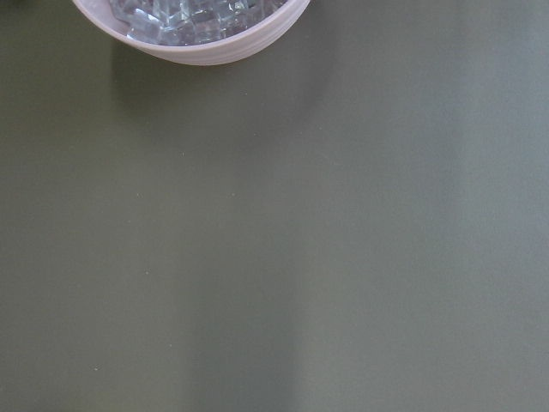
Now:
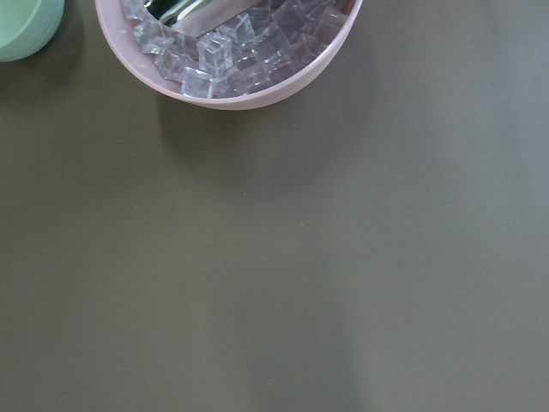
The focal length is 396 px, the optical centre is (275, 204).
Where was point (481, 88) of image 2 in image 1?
[434, 90]
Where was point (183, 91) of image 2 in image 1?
[129, 34]
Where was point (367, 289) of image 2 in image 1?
[286, 270]
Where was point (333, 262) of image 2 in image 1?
[258, 237]
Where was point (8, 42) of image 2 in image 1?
out of view
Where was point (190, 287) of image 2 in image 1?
[111, 239]
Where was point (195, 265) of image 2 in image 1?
[120, 218]
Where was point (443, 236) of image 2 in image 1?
[369, 230]
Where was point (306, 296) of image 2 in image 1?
[226, 267]
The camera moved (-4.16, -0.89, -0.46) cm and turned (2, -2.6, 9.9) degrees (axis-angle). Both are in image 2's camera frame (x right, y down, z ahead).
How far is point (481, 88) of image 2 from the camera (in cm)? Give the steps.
In image 1: (434, 90)
Lens distortion: small
Corrected for the turn = (434, 90) rotated by (-2, 2.6, -9.9) degrees = (432, 76)
Parallax in x = 432 - 481 = -49 px
Pixels from centre = 432 - 275 = 157 px
Depth = (focal length · move right - pixels from centre · move ahead) / parallax = (396 · (-4.16) - 157 · (-0.46)) / (-49) = (-1647.36 - (-72.22)) / (-49) = -1575.14 / (-49) = 32.1 cm
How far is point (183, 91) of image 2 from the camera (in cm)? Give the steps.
In image 1: (129, 34)
Lens distortion: small
Corrected for the turn = (129, 34) rotated by (-2, 2.6, -9.9) degrees = (126, 78)
Parallax in x = 126 - 183 = -57 px
Pixels from centre = 126 - 275 = -149 px
Depth = (focal length · move right - pixels from centre · move ahead) / parallax = (396 · (-4.16) - (-149) · (-0.46)) / (-57) = (-1647.36 - 68.54) / (-57) = -1715.9 / (-57) = 30.1 cm
